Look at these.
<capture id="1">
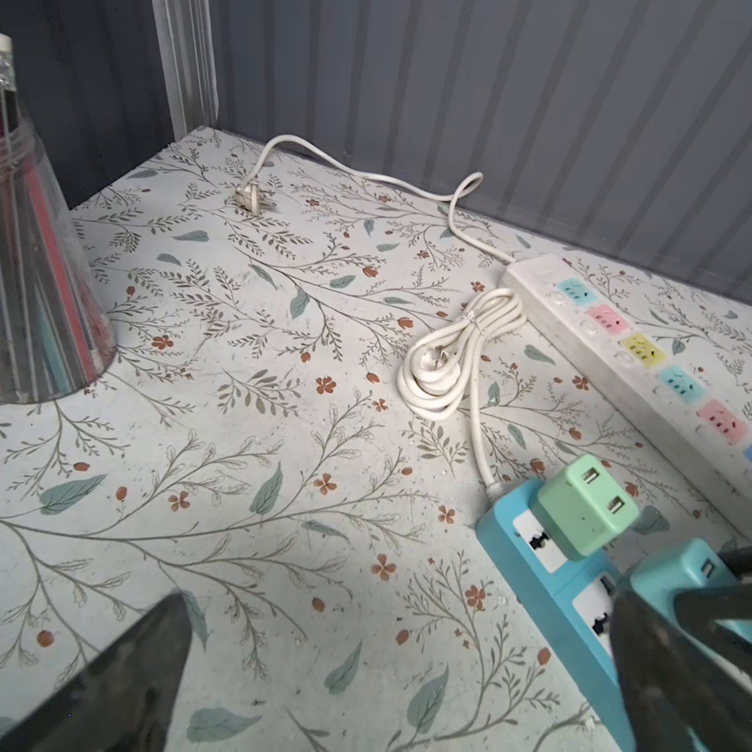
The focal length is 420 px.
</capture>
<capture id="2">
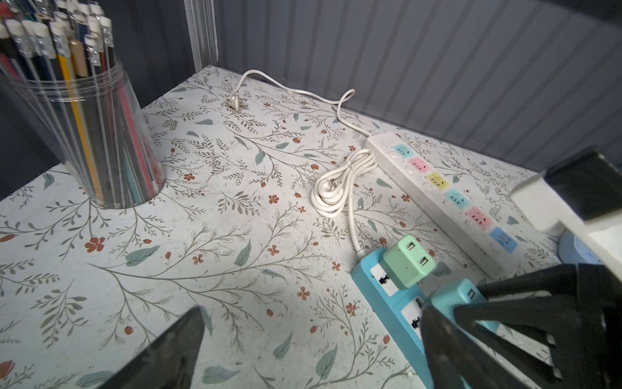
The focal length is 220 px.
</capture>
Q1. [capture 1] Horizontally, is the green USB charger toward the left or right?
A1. right

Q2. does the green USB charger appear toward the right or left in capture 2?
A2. right

